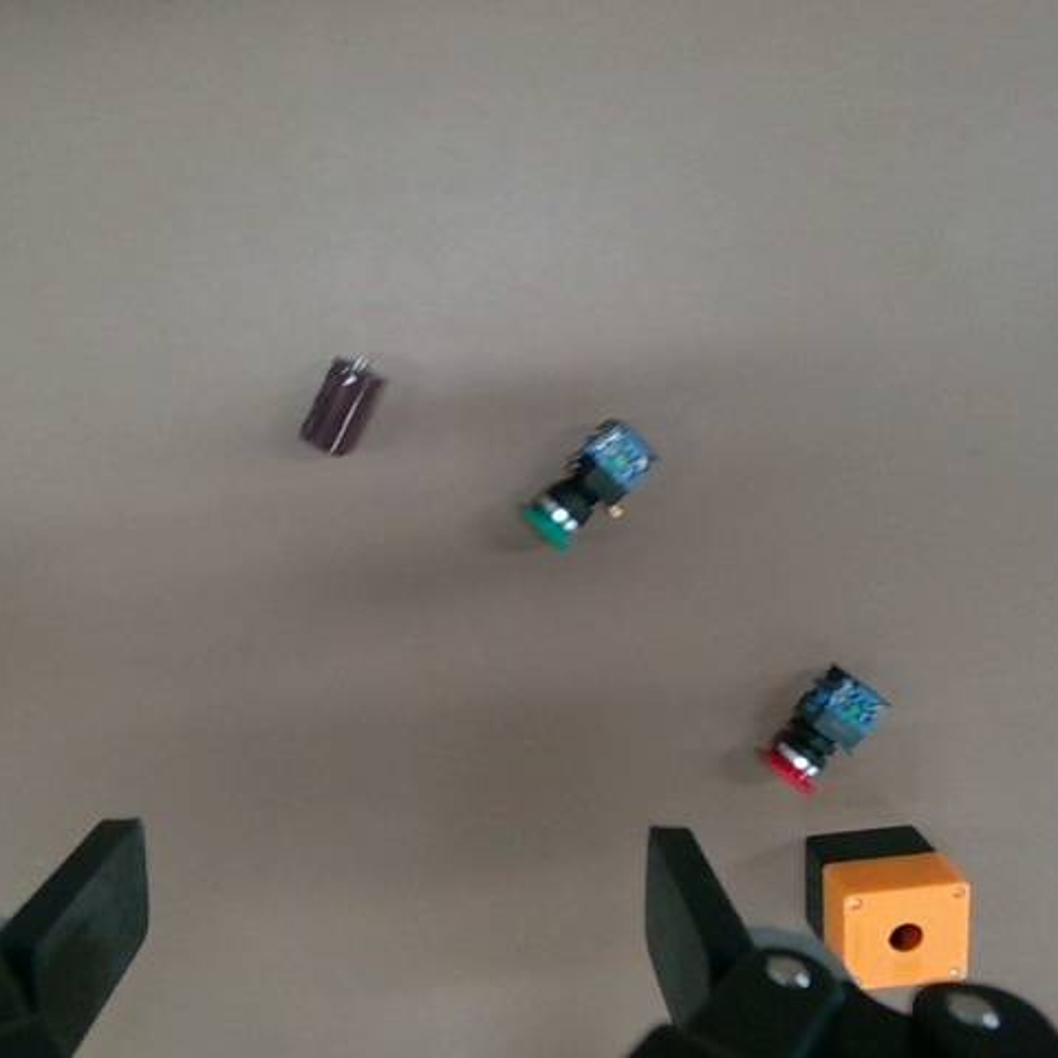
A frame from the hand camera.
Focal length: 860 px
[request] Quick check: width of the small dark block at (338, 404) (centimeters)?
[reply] 3.3
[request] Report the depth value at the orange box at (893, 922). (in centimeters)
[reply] 52.1
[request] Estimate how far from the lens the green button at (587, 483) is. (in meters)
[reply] 0.496
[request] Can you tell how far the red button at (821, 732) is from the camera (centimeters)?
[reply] 53.5
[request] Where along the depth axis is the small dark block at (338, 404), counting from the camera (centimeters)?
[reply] 48.5
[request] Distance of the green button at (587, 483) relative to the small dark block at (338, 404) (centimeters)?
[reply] 15.0
